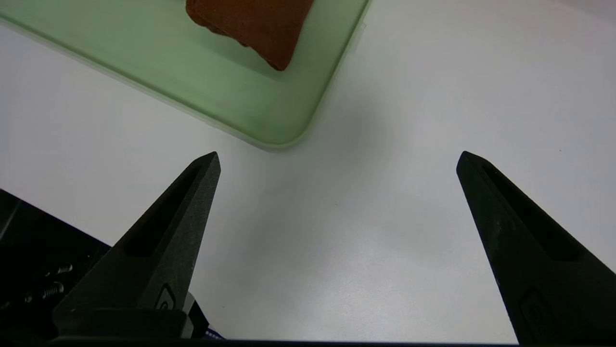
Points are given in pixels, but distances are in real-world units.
point-to-point distance pixel (463,137)–pixel (506,241)	8.3 inches
pixel (411,26) depth (from camera)	11.0 inches
3D distance between pixel (227,95) and pixel (259,63)	1.6 inches
depth reading for pixel (259,63)	11.1 inches
direct distance pixel (411,26)–pixel (159,41)	9.1 inches
pixel (244,58) camera distance	11.2 inches
depth diff pixel (227,95) - pixel (506,241)	7.9 inches
